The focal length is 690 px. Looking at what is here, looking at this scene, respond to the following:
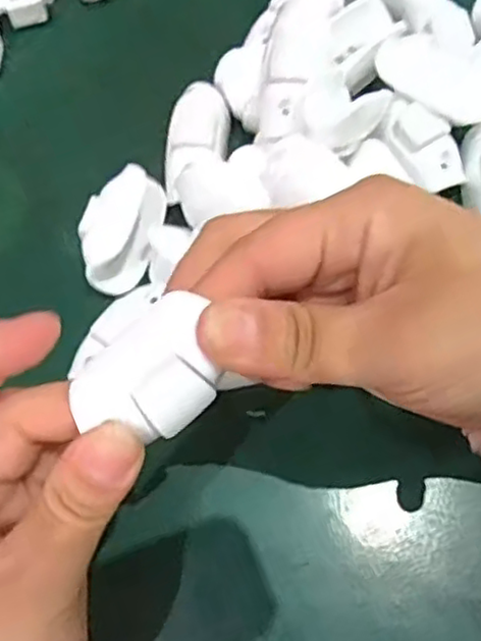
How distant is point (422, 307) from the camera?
6.85 inches

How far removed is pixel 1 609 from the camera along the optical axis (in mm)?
166

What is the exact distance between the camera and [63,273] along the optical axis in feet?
0.992

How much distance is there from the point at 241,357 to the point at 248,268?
0.026 metres

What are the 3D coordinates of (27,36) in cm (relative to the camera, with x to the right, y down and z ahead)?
(-9.8, -12.9, 34.0)

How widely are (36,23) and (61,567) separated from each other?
0.859 ft

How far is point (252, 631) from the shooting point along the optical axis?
0.830 ft

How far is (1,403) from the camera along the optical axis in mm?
194

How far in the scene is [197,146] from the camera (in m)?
0.294

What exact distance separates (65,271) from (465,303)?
0.606 ft

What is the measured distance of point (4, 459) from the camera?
0.196m

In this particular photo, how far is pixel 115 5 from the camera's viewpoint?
13.66 inches

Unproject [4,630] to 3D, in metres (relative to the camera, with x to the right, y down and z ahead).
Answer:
(-0.059, 0.078, 0.164)

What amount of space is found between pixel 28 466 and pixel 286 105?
171mm

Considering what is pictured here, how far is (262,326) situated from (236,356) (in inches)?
0.40

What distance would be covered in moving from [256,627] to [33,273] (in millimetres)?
175

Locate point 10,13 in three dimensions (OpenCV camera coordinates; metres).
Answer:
(-0.102, -0.134, 0.331)

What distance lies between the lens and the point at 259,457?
27.3cm
